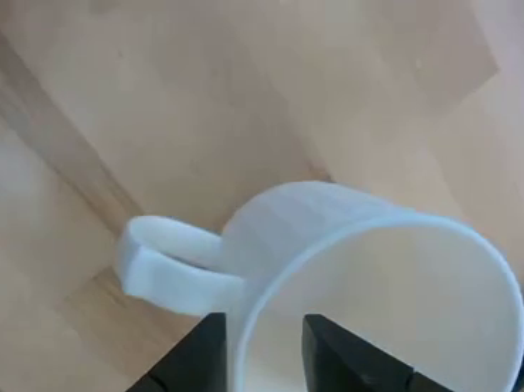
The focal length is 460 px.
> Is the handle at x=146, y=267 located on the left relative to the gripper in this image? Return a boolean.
true
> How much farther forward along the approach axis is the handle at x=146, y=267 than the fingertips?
22 millimeters
